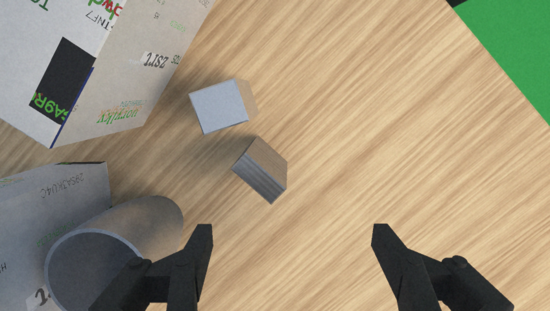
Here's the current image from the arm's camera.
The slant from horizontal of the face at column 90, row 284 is 88°.
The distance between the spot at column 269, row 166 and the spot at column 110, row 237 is 11.5 cm.
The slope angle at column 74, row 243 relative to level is 89°.
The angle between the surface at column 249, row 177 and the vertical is 89°.
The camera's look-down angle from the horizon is 79°.
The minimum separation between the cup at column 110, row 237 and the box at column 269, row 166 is 5.4 cm.
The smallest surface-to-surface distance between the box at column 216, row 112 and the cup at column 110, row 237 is 5.5 cm.
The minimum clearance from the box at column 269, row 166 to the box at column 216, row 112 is 1.3 cm.
